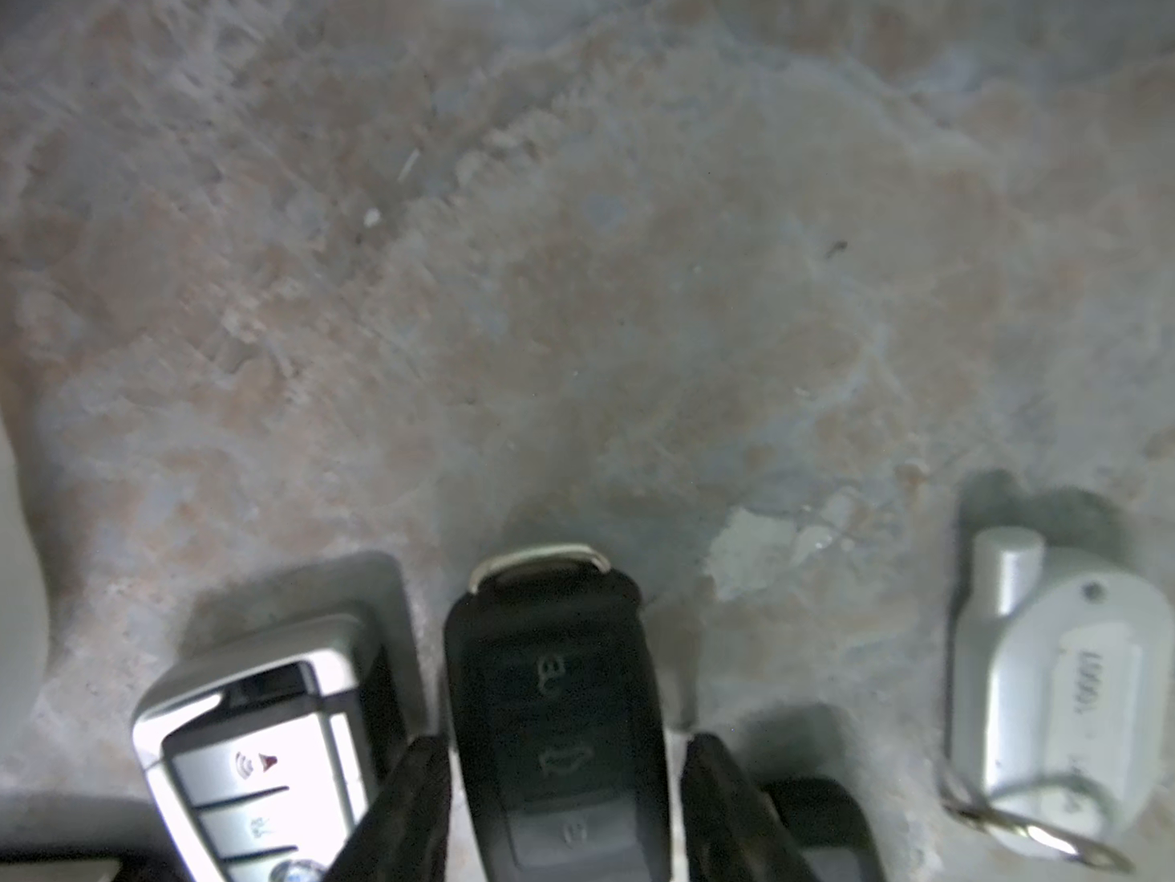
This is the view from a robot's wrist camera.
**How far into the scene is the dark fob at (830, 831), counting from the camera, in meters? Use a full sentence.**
From the lens, the dark fob at (830, 831) is about 0.093 meters away.

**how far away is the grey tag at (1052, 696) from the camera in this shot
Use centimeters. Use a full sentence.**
The distance from the camera to the grey tag at (1052, 696) is 8.6 centimeters.

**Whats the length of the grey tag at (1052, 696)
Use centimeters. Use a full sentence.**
The longest side of the grey tag at (1052, 696) is approximately 5.2 centimeters.

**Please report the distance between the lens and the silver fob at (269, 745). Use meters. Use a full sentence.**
From where the picture was taken, the silver fob at (269, 745) is about 0.087 meters away.

